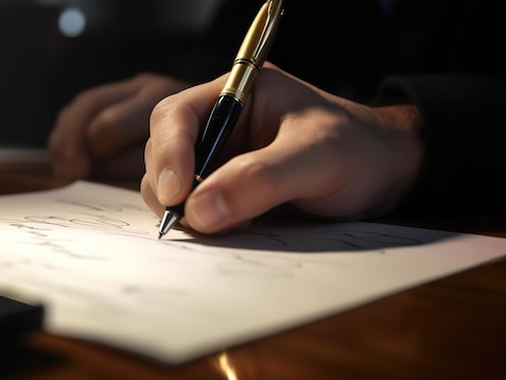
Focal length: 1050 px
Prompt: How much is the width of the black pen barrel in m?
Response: 0.011

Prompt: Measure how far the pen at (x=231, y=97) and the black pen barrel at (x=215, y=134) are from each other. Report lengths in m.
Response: 0.021

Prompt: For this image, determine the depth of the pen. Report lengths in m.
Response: 0.482

